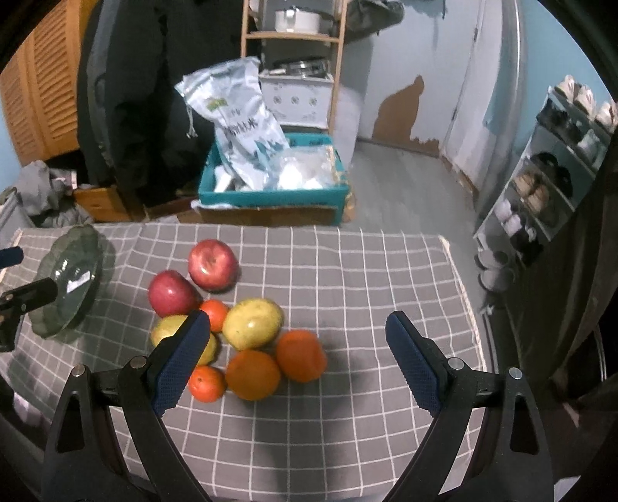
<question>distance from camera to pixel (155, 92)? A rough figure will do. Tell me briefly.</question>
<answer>421mm.</answer>
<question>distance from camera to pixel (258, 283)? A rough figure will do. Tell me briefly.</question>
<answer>356mm.</answer>
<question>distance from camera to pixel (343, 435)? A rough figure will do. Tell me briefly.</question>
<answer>218mm.</answer>
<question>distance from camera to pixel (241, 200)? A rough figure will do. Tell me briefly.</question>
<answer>515mm.</answer>
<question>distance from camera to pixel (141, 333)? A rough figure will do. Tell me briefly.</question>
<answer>273mm.</answer>
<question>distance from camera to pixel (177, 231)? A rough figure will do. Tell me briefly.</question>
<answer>379mm.</answer>
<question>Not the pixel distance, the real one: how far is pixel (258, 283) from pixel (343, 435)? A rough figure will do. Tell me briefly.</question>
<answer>Close to 247mm.</answer>
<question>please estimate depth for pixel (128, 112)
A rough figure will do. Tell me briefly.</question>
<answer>397mm or so.</answer>
